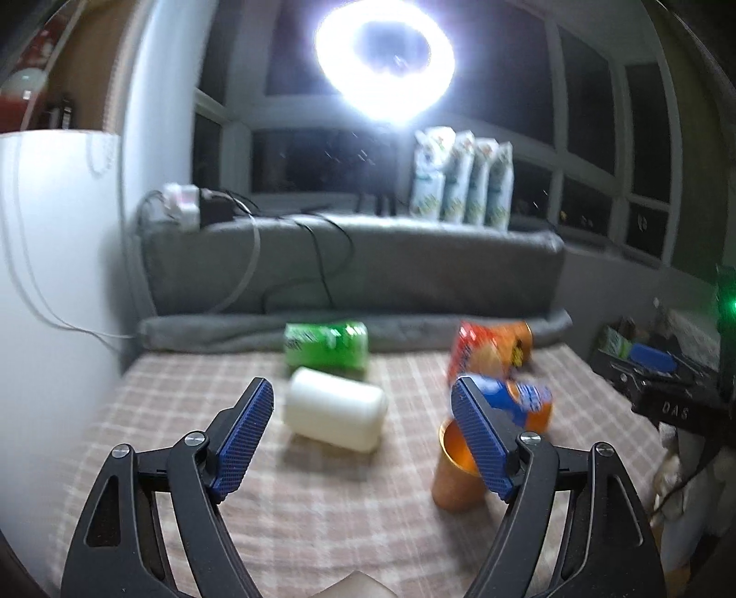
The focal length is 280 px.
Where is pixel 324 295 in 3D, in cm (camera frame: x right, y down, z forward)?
(-6.1, -1.8, 45.7)

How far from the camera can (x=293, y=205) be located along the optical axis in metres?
1.109

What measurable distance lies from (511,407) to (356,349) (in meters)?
0.212

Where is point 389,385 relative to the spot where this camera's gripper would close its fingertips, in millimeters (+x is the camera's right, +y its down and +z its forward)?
(38, 75, 250)

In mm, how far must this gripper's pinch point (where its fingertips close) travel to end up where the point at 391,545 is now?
172

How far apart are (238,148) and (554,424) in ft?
4.162

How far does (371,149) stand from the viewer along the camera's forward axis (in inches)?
41.90

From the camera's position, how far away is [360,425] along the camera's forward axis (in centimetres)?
24.6

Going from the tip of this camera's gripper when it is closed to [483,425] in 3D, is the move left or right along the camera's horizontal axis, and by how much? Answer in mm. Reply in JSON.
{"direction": "right", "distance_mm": 39}

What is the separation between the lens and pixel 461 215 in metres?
0.599

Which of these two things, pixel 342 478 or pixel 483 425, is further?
pixel 342 478

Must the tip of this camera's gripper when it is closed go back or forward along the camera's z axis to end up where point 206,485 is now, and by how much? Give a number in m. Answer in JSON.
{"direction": "back", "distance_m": 0.075}

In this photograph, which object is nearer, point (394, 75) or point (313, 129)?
point (394, 75)

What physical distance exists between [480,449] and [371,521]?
0.188 meters

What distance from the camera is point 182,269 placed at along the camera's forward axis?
407mm

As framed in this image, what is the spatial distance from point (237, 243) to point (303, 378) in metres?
0.255

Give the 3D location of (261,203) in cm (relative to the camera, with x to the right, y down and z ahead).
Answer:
(-42.3, -43.0, 107.9)

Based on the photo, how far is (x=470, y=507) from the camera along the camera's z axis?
7.94 inches

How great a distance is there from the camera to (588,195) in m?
1.209

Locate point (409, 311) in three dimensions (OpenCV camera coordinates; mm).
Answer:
(81, 8, 488)

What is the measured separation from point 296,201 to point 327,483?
1.089m

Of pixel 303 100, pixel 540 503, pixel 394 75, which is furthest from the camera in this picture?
pixel 303 100

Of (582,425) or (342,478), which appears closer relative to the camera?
(342,478)

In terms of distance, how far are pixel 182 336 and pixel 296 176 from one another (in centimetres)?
91.1

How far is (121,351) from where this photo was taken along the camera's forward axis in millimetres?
370

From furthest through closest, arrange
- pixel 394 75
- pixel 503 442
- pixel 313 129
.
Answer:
1. pixel 313 129
2. pixel 394 75
3. pixel 503 442

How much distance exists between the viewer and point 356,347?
0.377 m
